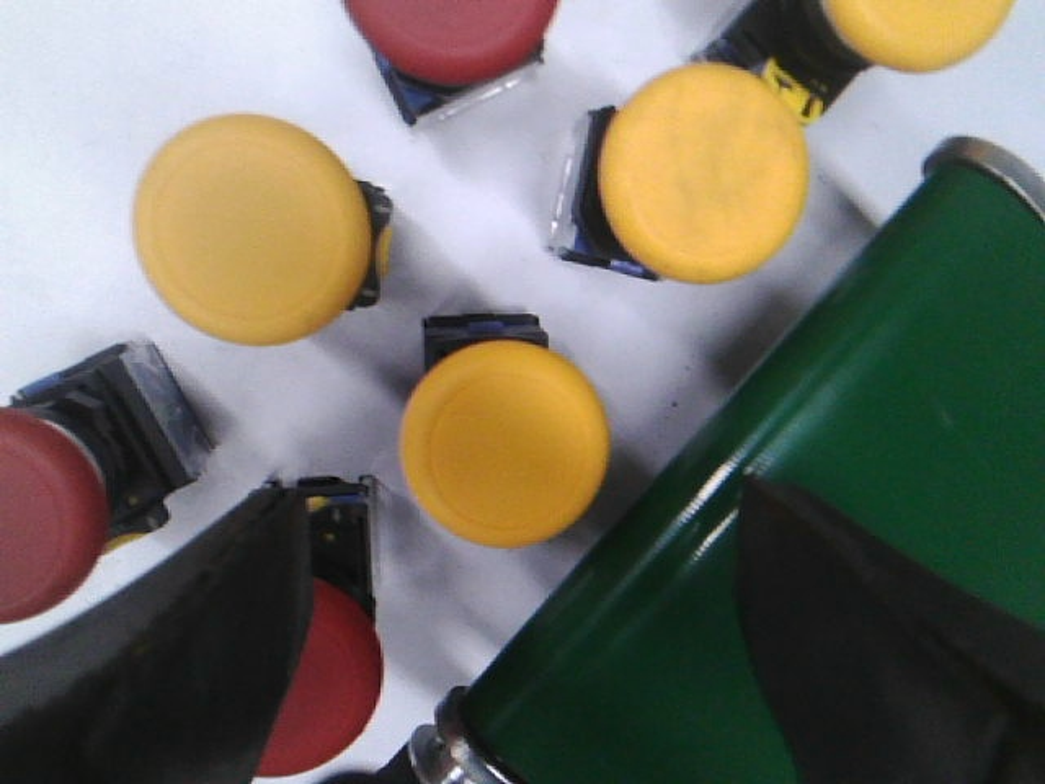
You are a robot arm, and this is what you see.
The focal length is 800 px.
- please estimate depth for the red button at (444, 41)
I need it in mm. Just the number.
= 133
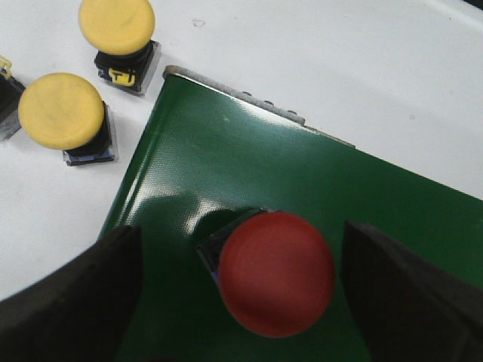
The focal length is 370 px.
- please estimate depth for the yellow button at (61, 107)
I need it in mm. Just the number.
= 179
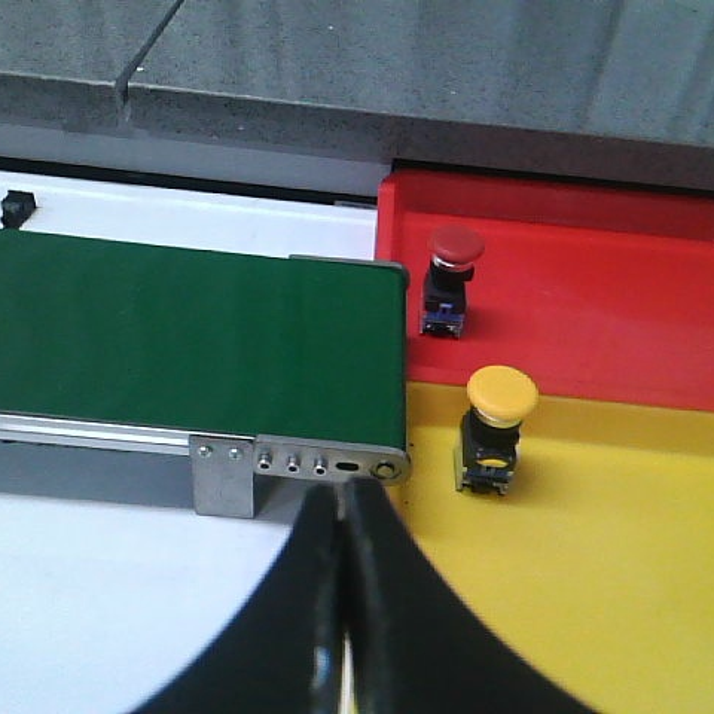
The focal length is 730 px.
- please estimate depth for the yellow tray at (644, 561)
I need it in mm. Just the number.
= 406
